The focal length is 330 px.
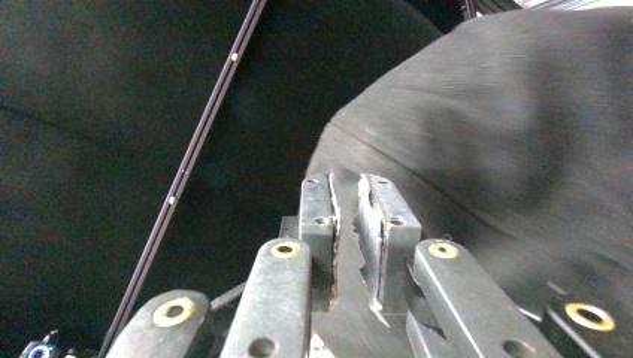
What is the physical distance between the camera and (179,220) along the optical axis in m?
1.17

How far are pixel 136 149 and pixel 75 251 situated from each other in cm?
40.3

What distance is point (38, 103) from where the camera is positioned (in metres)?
0.98

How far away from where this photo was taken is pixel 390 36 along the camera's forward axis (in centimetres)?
131.3

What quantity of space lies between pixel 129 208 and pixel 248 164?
434mm

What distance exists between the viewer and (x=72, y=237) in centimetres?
107.8

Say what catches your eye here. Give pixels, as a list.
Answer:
- cloth (508, 112)

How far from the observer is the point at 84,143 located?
1.04 m

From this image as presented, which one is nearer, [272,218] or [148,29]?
[148,29]

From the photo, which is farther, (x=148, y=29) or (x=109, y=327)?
(x=109, y=327)

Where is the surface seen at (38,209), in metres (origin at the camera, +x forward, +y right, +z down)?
(1.032, -0.891, 0.099)

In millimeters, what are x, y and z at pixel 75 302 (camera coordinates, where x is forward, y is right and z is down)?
(1122, -838, 431)

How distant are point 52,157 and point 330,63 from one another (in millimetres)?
994

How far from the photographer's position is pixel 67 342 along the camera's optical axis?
1.14 metres

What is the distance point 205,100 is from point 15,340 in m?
1.03

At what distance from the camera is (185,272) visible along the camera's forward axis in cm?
121.6

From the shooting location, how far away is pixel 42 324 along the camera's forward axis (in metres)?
1.10

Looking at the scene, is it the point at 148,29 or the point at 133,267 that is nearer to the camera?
the point at 148,29
